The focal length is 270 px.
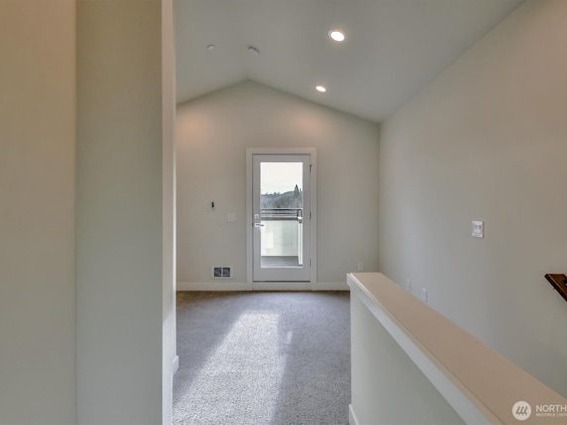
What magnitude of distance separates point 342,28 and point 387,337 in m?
2.33

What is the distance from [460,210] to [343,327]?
1568 mm

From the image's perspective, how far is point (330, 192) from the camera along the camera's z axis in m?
3.97

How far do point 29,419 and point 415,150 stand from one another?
3.32 m

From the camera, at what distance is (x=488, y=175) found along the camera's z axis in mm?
1822

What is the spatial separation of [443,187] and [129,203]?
2424 mm

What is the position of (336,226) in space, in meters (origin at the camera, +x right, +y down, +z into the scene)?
(0.79, 0.21, 3.97)

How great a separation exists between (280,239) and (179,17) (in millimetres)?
2837

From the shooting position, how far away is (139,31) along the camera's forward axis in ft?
3.39

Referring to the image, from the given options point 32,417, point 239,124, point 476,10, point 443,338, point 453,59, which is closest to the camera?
point 443,338

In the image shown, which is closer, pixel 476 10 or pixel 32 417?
pixel 32 417

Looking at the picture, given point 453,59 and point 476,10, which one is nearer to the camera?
point 476,10

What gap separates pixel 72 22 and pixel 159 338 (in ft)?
4.09

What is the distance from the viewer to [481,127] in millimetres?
1894

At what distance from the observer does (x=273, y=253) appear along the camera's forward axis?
402 centimetres

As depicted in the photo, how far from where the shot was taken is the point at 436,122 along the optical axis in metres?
2.48

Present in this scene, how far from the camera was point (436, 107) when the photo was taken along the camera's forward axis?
8.11 feet

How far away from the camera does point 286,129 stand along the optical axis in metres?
3.95

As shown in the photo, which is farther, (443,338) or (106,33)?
(106,33)

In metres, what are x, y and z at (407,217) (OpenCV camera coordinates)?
(1.44, 0.06, 3.10)

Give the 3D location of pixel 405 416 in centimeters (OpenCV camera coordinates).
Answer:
(39, 65, 85)

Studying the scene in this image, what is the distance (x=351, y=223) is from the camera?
3.97 m

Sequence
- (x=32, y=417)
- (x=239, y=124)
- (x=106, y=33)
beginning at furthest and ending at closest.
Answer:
1. (x=239, y=124)
2. (x=106, y=33)
3. (x=32, y=417)
